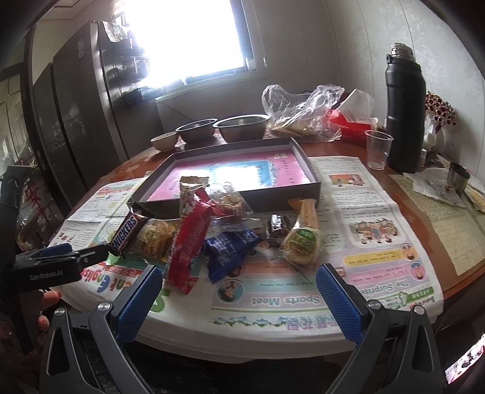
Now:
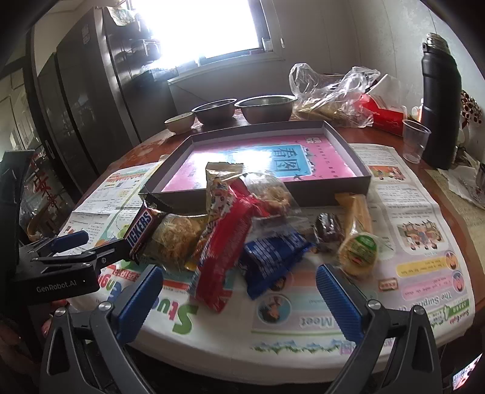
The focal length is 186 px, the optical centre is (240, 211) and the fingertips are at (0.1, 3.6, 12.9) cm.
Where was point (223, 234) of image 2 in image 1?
[187, 229]
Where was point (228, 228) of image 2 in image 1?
[190, 224]
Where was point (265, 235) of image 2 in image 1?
[223, 232]
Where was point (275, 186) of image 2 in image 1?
[231, 194]
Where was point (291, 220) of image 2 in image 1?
[246, 220]
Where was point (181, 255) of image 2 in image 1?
[159, 250]
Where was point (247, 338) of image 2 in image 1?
[207, 313]
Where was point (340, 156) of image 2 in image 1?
[301, 168]
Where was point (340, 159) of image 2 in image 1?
[300, 171]
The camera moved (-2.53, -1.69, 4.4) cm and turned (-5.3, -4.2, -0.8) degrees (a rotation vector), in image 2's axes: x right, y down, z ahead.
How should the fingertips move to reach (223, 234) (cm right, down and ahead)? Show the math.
Match in image 1: (187, 229)
Lens distortion: small
With the camera's turn undone = (187, 229) rotated by (5.3, 4.2, 0.8) degrees = (202, 211)
Disparity in y = 211 - 234 = -23 px
Pixels from centre = 211 - 211 = 0 px
Depth = (focal length · move down - pixels from centre · move ahead) / disparity = (186 · (-1.69) - 0 · 4.4) / (-23) = (-314.34 - 0) / (-23) = -314.34 / (-23) = 13.7 cm
Right of the camera = (x - centre x) · depth / focal length = (223 - 240) · 13.7 / 186 = -1.3 cm
Down from the camera = (y - centre y) · depth / focal length = (234 - 211) · 13.7 / 186 = 1.7 cm
From the fingertips = (right, down, depth) - fingertips = (-1.3, 1.7, 13.7) - (0.1, 3.6, 12.9) = (-1.4, -1.9, 0.8) cm
Between the fingers? maybe
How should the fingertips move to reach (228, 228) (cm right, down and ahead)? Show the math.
Match in image 1: (190, 224)
Lens distortion: small
With the camera's turn undone = (190, 224) rotated by (5.3, 4.2, 0.8) degrees = (204, 206)
Disparity in x = 204 - 228 = -24 px
Pixels from centre = 204 - 240 = -36 px
Depth = (focal length · move right - pixels from centre · move ahead) / disparity = (186 · (-2.53) - (-36) · 4.4) / (-24) = (-470.58 - (-158.4)) / (-24) = -312.18 / (-24) = 13.0 cm
Right of the camera = (x - centre x) · depth / focal length = (228 - 240) · 13.0 / 186 = -0.8 cm
Down from the camera = (y - centre y) · depth / focal length = (228 - 211) · 13.0 / 186 = 1.2 cm
From the fingertips = (right, down, depth) - fingertips = (-0.8, 1.2, 13.0) - (0.1, 3.6, 12.9) = (-0.9, -2.4, 0.1) cm
Between the fingers? no
